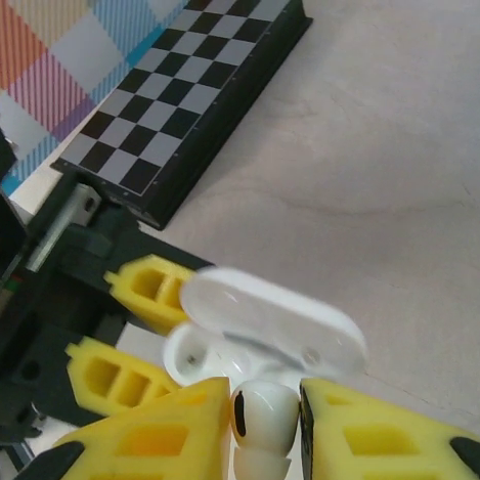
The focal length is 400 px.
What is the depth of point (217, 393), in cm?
8.1
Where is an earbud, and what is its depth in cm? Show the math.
Location: (265, 406)
Endpoints: (234, 435), (295, 435)
Size in the image = 295 - 234 = 61 px
Actual size ≈ 1.3 cm
Depth = focal length · actual size / size in the image = 400 · 1.3 / 61 = 8.5 cm
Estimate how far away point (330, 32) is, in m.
0.526
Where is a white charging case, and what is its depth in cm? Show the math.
Location: (251, 328)
Endpoints: (179, 325), (361, 333)
Size in the image = √((361 - 179)² + (333 - 325)²) = 182 px
Actual size ≈ 5.9 cm
Depth = focal length · actual size / size in the image = 400 · 5.9 / 182 = 13.0 cm
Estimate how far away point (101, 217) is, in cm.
16.9
